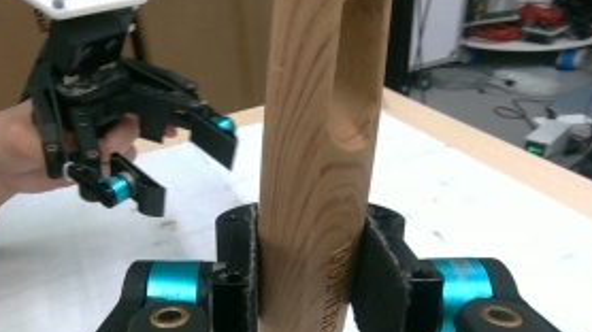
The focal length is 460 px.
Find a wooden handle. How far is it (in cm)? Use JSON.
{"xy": [331, 3], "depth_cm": 7.3}
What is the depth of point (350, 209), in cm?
9.0
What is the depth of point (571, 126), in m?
1.620
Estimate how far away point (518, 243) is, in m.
0.387
